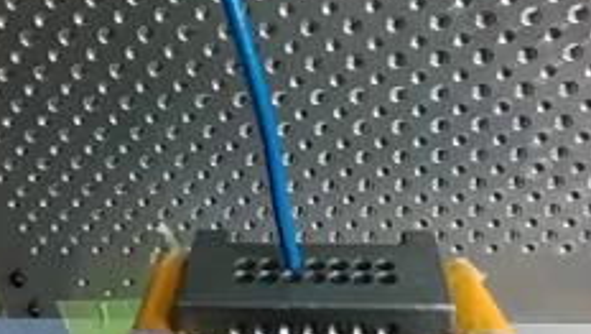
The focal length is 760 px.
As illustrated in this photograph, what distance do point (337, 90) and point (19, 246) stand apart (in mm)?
237

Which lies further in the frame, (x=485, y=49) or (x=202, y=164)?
(x=202, y=164)

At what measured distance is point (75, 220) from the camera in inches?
18.24

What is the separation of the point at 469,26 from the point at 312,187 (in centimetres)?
12.8

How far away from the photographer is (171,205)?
0.446 metres

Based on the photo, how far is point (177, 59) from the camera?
0.379 metres

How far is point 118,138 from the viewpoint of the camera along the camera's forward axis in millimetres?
418

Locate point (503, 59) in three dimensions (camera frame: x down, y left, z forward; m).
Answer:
(-0.050, -0.098, 0.359)

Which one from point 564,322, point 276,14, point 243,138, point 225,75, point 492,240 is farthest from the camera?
point 564,322

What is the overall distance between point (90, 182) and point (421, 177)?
0.188 m

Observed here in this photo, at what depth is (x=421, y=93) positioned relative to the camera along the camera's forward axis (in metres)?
0.376

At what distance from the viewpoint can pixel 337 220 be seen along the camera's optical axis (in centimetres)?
43.9

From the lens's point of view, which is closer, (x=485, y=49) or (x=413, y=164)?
(x=485, y=49)

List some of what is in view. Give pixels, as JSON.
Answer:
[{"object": "connector", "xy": [306, 281]}]

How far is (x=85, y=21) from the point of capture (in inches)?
14.71

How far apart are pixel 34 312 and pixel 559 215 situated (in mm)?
347

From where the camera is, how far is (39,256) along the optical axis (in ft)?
1.606

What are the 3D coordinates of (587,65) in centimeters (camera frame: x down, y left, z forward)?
(-4.7, -13.6, 35.6)
